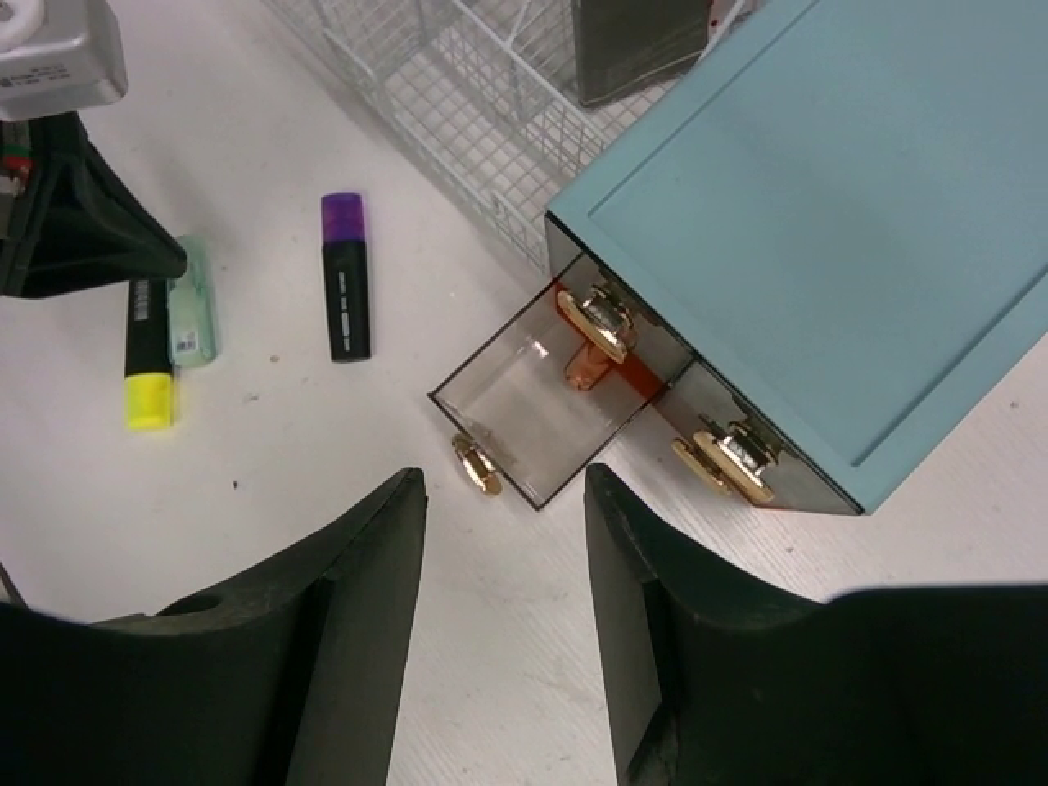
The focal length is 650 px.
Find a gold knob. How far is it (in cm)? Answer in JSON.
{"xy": [478, 464], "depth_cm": 34.1}
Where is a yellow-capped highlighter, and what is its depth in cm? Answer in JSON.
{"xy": [146, 352], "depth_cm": 39.1}
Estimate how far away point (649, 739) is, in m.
0.072
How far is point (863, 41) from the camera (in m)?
0.250
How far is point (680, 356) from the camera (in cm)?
25.2
